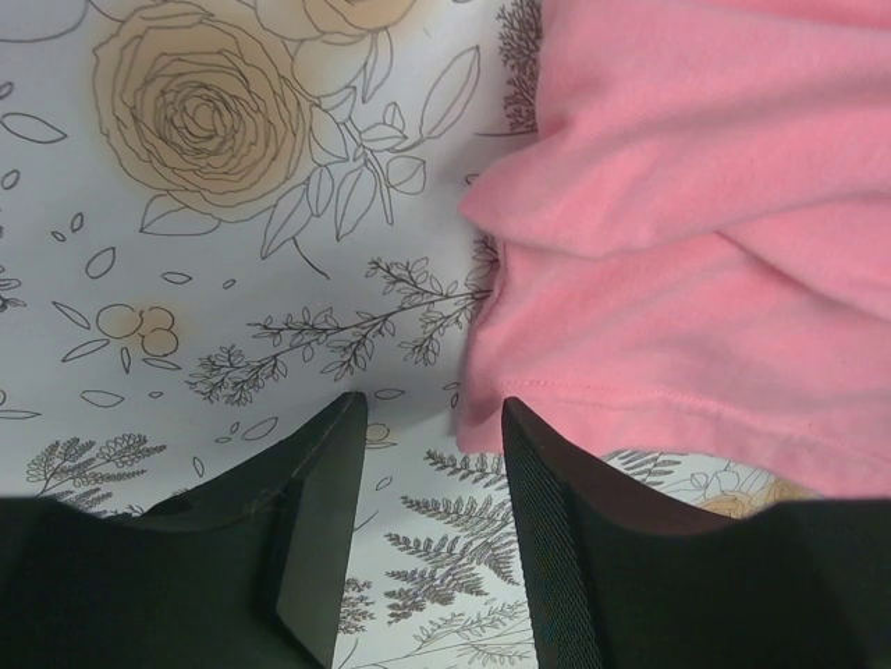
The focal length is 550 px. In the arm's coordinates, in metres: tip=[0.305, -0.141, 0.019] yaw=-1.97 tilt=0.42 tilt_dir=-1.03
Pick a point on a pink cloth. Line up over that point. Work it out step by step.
Pink cloth: pixel (691, 223)
Where the gripper would land: (424, 392)
Error right in the image ≈ 0.055 m
Error up in the image ≈ 0.052 m
Image right, in the arm's axes = (cos(yaw), sin(yaw)) = (cos(-1.97), sin(-1.97)) = (-0.389, -0.921)
Image up, in the arm's axes = (-sin(yaw), cos(yaw)) = (0.921, -0.389)
Move = error right · image right + error up · image up = 0.055 · (-0.389, -0.921) + 0.052 · (0.921, -0.389) = (0.026, -0.071) m
New position = tip + move = (0.305, -0.141) + (0.026, -0.071) = (0.331, -0.212) m
Length of the move = √(0.026² + (-0.071)²) = 0.076 m
Already lined up (within 0.02 m)? 0.076 ≥ 0.02, so no
